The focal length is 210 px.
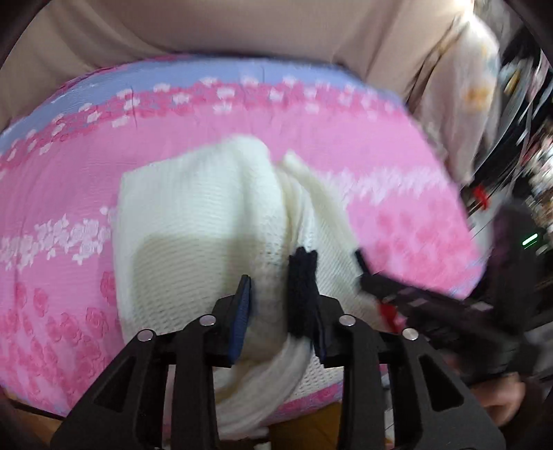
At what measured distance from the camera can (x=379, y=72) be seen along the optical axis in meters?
0.518

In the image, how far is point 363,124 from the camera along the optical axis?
42.4 cm

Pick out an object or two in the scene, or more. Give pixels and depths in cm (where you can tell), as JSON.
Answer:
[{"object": "white knit sweater", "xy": [193, 221]}, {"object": "pink rose bedspread", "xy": [379, 163], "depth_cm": 36.2}]

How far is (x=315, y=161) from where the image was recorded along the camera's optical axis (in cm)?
31.5

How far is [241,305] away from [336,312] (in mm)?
43

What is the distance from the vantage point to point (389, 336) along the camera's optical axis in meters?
0.068

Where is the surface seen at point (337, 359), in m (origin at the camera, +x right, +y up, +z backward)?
(0.023, -0.049, -0.064)

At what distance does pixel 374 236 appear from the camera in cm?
27.9

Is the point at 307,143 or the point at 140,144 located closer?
the point at 140,144

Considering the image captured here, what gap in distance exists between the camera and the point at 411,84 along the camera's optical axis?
21.75 inches

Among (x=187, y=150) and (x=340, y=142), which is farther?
(x=340, y=142)

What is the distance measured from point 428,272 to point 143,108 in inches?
23.02

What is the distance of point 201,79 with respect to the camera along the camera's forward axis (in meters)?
0.370

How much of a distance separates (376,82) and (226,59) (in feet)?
1.660

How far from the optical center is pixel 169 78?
0.352 meters

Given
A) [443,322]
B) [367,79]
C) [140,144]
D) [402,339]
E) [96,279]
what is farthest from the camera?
[367,79]

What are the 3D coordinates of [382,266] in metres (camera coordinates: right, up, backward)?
(0.147, -0.055, -0.261)

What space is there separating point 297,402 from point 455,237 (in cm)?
46.0
